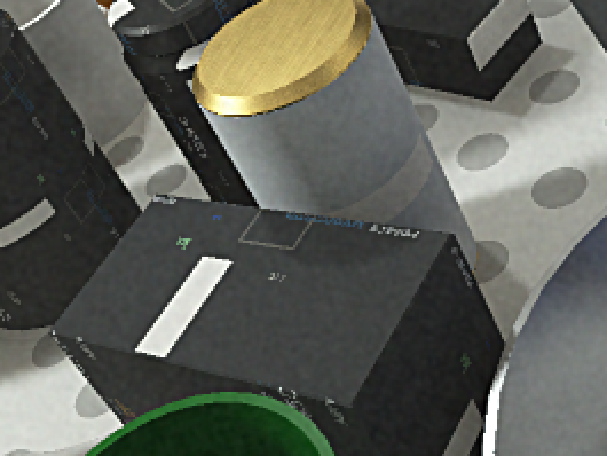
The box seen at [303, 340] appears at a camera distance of 36.7cm.
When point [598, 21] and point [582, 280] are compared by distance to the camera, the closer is point [582, 280].
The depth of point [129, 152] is 62.4cm.
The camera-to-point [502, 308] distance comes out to 44.6cm.
